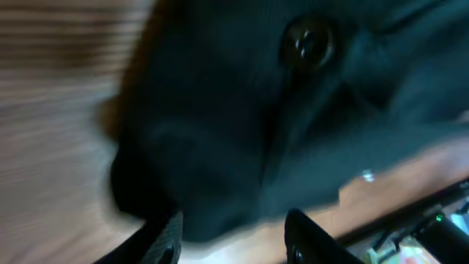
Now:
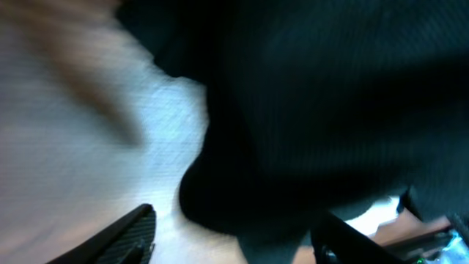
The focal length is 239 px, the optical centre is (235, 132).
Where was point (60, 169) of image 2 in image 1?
out of view
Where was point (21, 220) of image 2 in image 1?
out of view
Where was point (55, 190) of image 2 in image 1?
out of view
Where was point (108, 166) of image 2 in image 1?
out of view
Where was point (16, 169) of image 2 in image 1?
out of view
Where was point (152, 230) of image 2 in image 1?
on the gripper
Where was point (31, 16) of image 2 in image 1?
out of view
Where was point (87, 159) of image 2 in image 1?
out of view
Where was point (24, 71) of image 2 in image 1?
out of view
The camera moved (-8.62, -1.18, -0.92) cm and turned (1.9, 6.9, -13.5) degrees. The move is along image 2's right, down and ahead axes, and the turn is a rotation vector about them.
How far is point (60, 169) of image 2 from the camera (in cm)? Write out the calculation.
Same point in image 1: out of view, so can't triangulate
Depth by eye ≈ 9.5 cm
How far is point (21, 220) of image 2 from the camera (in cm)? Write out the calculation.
Same point in image 1: out of view, so can't triangulate
Depth by eye ≈ 10.6 cm
